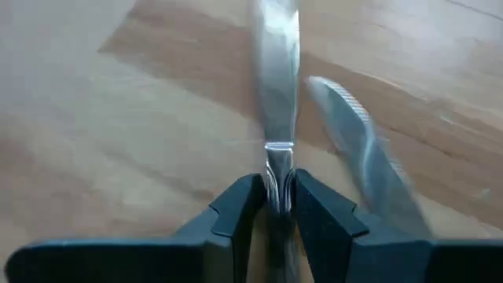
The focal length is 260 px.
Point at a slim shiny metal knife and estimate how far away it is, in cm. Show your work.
Location: (381, 180)
Edge pixels: (349, 167), (384, 148)
Apparent span = sqrt((384 - 349)**2 + (167 - 148)**2) = 40 px
Actual span ~ 1.7 cm
Depth = focal length * actual span / apparent span = 260 * 1.7 / 40 = 11.1 cm
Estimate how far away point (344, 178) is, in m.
0.102
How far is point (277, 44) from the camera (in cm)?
11.6
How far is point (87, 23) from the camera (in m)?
0.126
